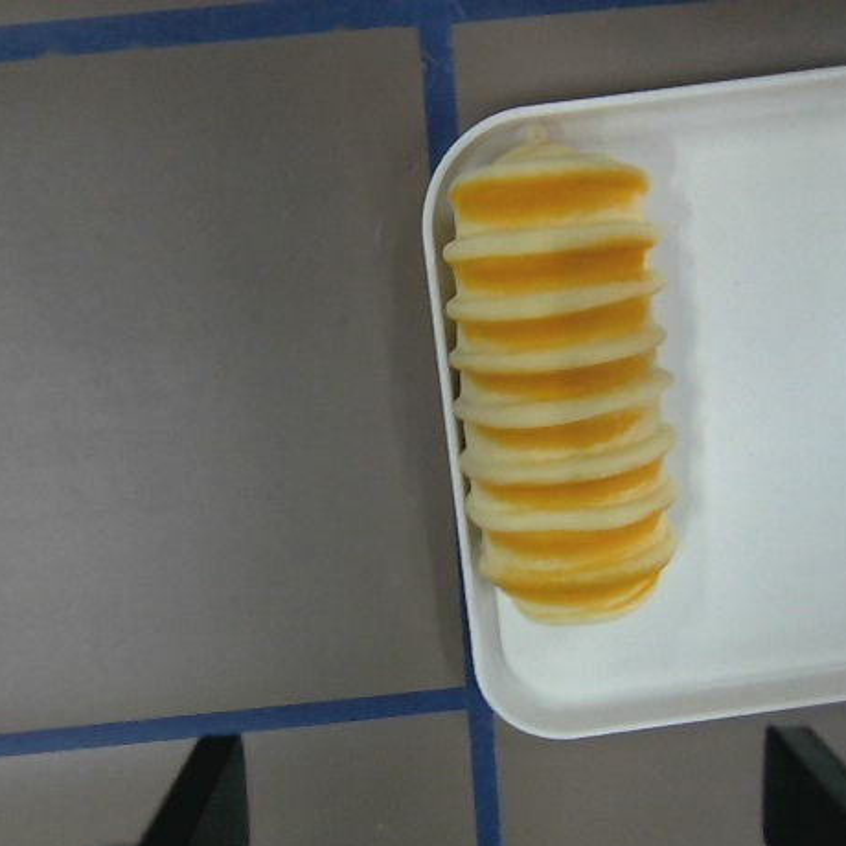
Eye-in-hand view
in gripper frame, up/down to the white tray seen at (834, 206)? Reply in plain English.
Answer:
Nudge it 0.120 m up.
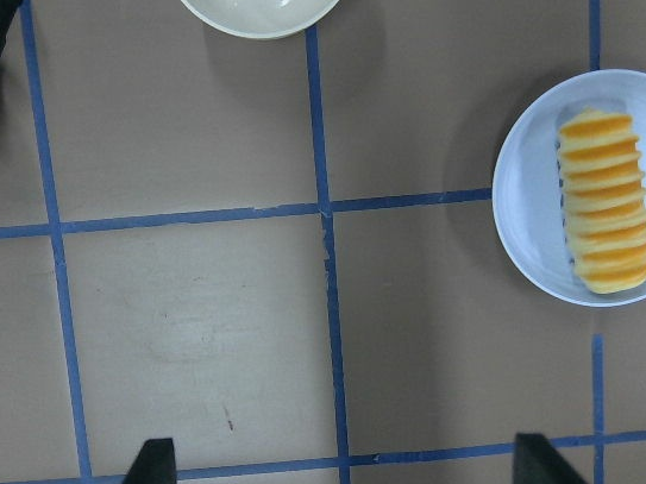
in gripper frame, up/down to the bread? Reply in plain English.
Answer:
Nudge it 0.038 m up.
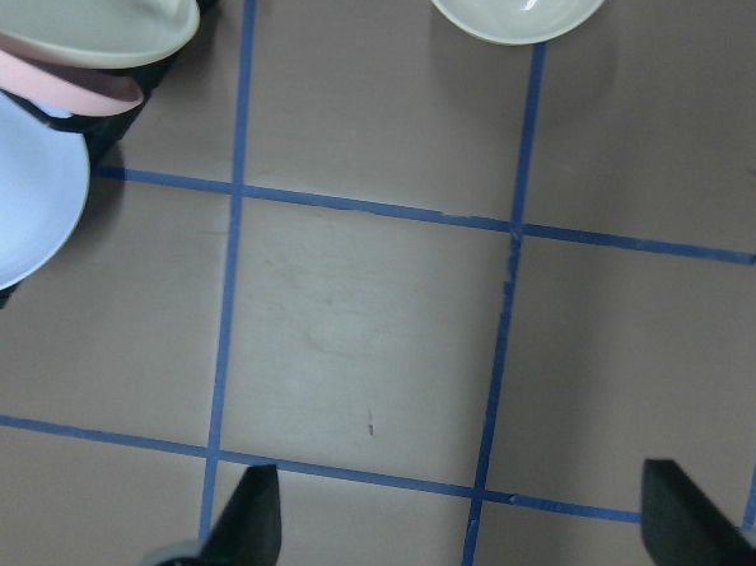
in gripper frame, up/down to the white tray seen at (89, 12)? Reply in plain English.
Answer:
Nudge it 0.205 m up.
